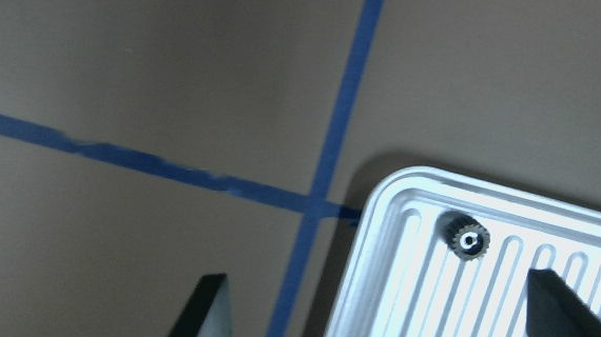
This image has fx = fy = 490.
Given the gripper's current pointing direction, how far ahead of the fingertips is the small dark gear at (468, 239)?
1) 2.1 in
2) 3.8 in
2)
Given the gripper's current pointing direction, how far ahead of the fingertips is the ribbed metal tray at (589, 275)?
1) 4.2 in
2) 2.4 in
1)
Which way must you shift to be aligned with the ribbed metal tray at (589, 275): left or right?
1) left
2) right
2)
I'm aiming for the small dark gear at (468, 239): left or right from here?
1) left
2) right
2)
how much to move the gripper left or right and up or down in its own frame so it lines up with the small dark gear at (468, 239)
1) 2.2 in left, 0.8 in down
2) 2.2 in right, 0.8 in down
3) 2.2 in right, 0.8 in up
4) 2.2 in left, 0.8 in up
2)
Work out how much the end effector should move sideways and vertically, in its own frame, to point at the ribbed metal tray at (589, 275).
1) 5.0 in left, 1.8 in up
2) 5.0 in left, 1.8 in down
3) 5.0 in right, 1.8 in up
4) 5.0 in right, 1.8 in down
4)
